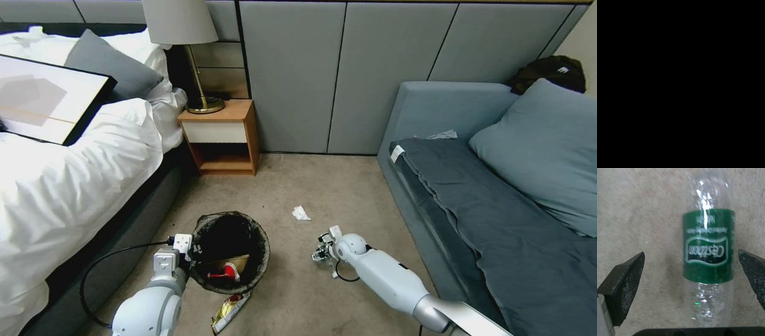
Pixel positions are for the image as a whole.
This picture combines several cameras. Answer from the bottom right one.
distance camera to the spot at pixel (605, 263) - 17.3cm
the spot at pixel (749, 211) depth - 15.9cm
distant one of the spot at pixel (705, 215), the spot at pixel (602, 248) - the spot at pixel (602, 248)
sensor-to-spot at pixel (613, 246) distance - 17.2cm
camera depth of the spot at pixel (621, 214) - 17.1cm
